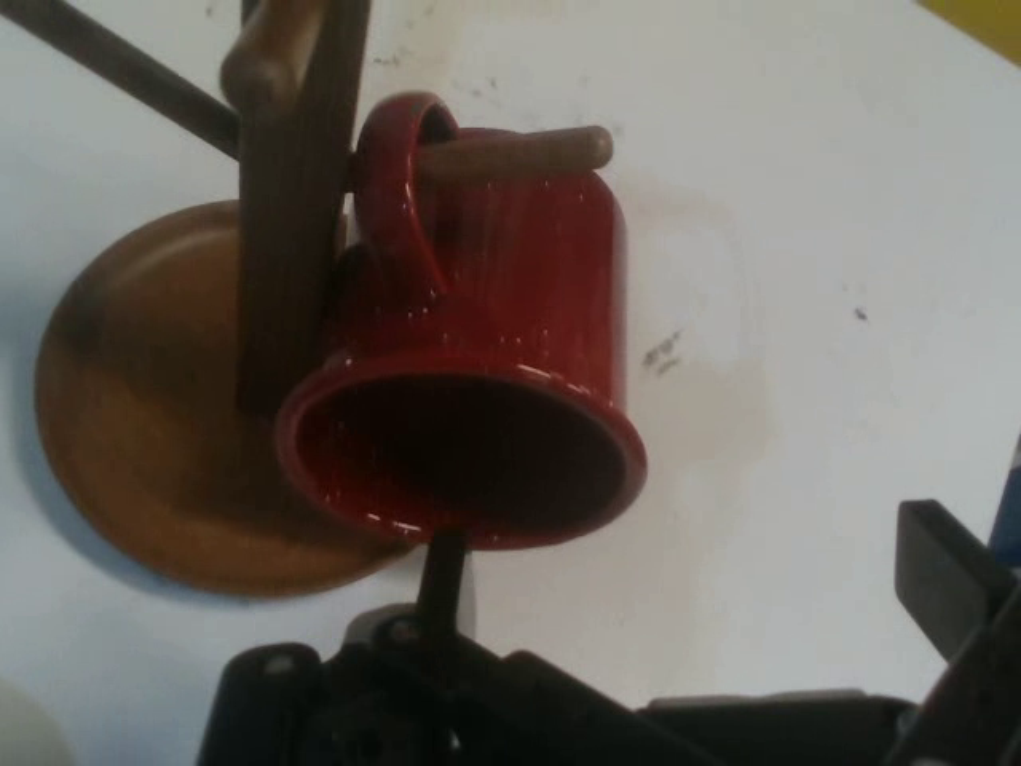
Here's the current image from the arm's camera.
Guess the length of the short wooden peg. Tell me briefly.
4.5 centimetres end to end.
